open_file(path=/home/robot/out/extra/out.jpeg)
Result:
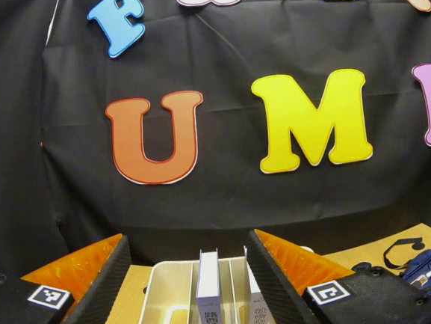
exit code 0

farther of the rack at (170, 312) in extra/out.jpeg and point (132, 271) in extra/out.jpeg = point (132, 271) in extra/out.jpeg
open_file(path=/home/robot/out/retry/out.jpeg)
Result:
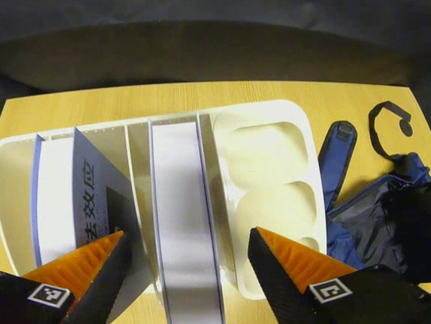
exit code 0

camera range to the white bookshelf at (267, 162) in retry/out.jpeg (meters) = 0.190
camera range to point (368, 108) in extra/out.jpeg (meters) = 0.549
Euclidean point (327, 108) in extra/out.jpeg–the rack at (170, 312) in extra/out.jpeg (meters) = 0.663
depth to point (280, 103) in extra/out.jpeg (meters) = 0.583
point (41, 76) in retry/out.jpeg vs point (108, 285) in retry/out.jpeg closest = point (108, 285) in retry/out.jpeg
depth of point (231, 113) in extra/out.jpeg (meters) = 0.604
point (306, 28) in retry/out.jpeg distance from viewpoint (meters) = 0.294
